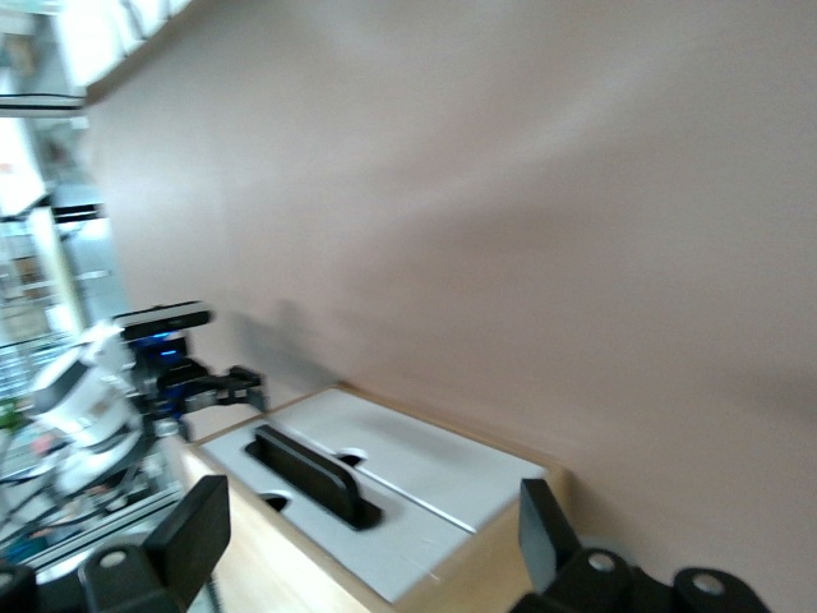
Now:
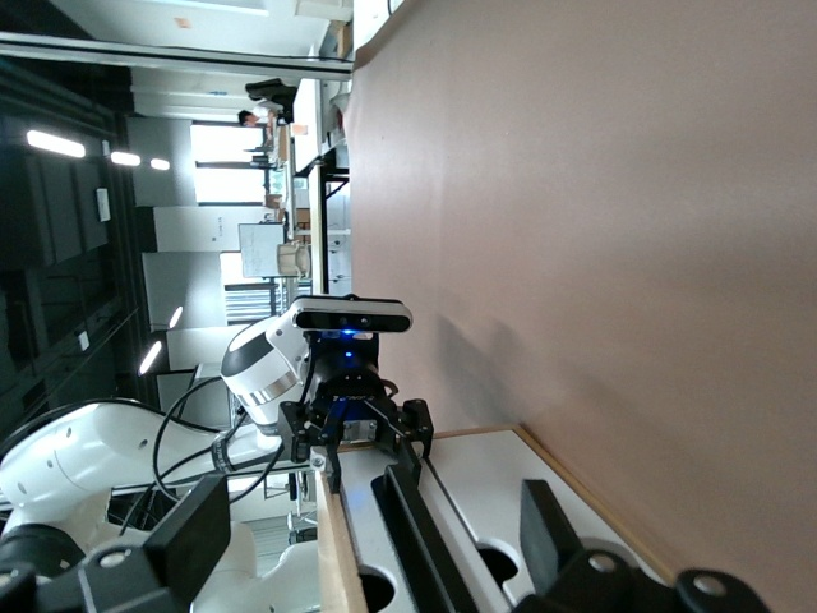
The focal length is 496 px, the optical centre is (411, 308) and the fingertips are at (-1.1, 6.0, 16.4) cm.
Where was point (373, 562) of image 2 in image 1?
[265, 489]
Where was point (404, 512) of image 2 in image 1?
[280, 449]
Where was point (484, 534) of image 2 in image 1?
[338, 447]
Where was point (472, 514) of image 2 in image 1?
[325, 440]
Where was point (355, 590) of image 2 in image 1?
[261, 505]
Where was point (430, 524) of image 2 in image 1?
[301, 445]
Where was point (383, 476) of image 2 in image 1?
[254, 440]
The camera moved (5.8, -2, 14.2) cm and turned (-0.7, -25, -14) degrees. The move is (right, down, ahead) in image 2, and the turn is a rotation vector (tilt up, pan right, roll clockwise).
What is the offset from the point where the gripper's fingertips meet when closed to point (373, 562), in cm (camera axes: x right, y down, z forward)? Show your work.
In image 1: (265, 489)
Lens distortion: small
Without the rotation = (265, 489) rotated by (0.7, 25, 14) degrees = (447, 461)
Disparity in y = 461 − 562 = -101 px
Pixels from centre = 461 − 308 = 153 px
Depth = (focal length × move down − pixels from centre × move ahead) / disparity = (496 × (-2) − 153 × 14.2) / (-101) = (-992 − 2172.6) / (-101) = -3164.6 / (-101) = 31.3 cm
Right of the camera ≈ -2.4 cm
Down from the camera ≈ 16.2 cm
Offset = (right, down, depth) − fingertips = (-2.4, 16.2, 31.3) − (-1.1, 6.0, 16.4) = (-1.3, 10.2, 14.9) cm
Would closing now pinch that exact spot? no
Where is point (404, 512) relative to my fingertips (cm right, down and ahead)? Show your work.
In image 1: (280, 449)
Lens distortion: small
Without the rotation = (280, 449) rotated by (0.7, 25, 14) degrees = (470, 430)
Disparity in y = 430 − 512 = -82 px
Pixels from centre = 430 − 308 = 122 px
Depth = (focal length × move down − pixels from centre × move ahead) / disparity = (496 × (-2) − 122 × 14.2) / (-82) = (-992 − 1732.4) / (-82) = -2724.4 / (-82) = 33.2 cm
Right of the camera = (x − centre x) × depth / focal length = (404 − 411) × 33.2 / 496 = -0.5 cm
Down from the camera = (y − centre y) × depth / focal length = (512 − 308) × 33.2 / 496 = 13.7 cm
Offset = (right, down, depth) − fingertips = (-0.5, 13.7, 33.2) − (-1.1, 6.0, 16.4) = (0.6, 7.7, 16.8) cm
Would closing now pinch that exact spot? no
